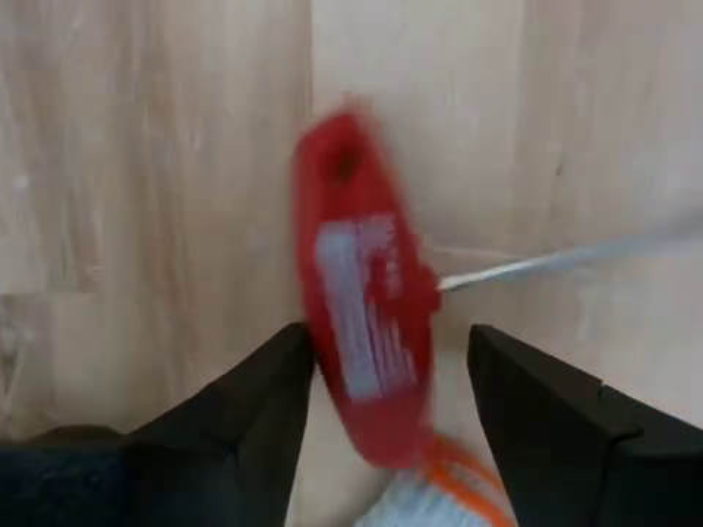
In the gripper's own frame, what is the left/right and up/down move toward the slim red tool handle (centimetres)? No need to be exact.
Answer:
Left by 1 centimetre, up by 2 centimetres.
